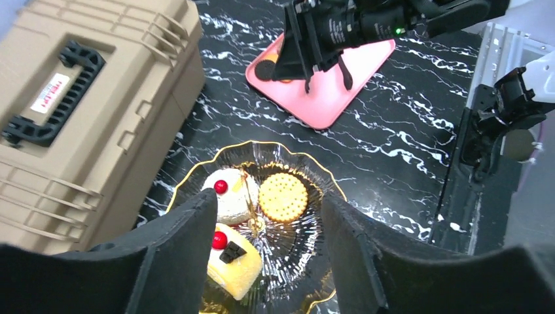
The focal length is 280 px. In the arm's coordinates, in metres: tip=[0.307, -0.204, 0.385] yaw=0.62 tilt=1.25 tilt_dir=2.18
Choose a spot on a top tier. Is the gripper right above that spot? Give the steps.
Top tier: at (262, 145)
Where the gripper would land: (265, 228)
Gap right in the picture ≈ -0.005 m
Gap up in the picture ≈ 0.083 m
Picture right, in the arm's axes = (cos(yaw), sin(yaw)) = (cos(0.62), sin(0.62)) = (0.814, 0.581)
Picture up, in the arm's axes = (-sin(yaw), cos(yaw)) = (-0.581, 0.814)
Move = gap right × picture right + gap up × picture up = -0.005 × (0.814, 0.581) + 0.083 × (-0.581, 0.814) = (-0.052, 0.065) m
Target = tip + move = (0.307, -0.204) + (-0.052, 0.065) = (0.255, -0.139) m
Distance to move = √((-0.052)² + 0.065²) = 0.083 m
Lined up (within 0.02 m)? 0.083 ≥ 0.02, so no
